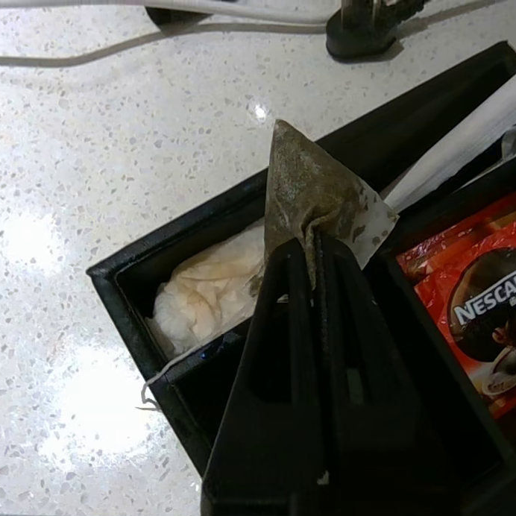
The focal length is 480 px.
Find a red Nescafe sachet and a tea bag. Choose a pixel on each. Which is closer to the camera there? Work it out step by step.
Red Nescafe sachet: pixel (493, 295), depth ≈ 17.9 cm
Tea bag: pixel (320, 200), depth ≈ 13.2 cm
Comparison: 13.2 < 17.9
Closer to the camera: tea bag
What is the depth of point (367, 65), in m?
0.282
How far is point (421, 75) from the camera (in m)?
0.279
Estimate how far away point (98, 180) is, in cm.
25.2
